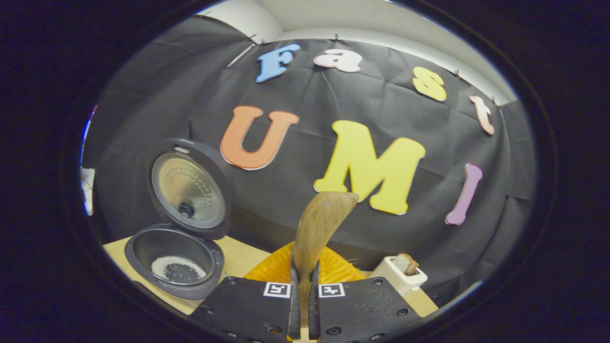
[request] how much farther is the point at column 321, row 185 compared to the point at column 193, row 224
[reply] ~24.0 centimetres
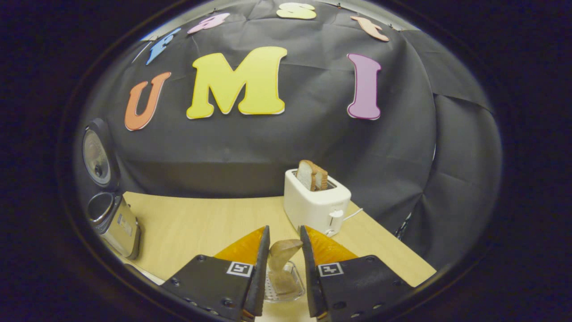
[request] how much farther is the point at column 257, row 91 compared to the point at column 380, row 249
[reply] ~9.5 centimetres
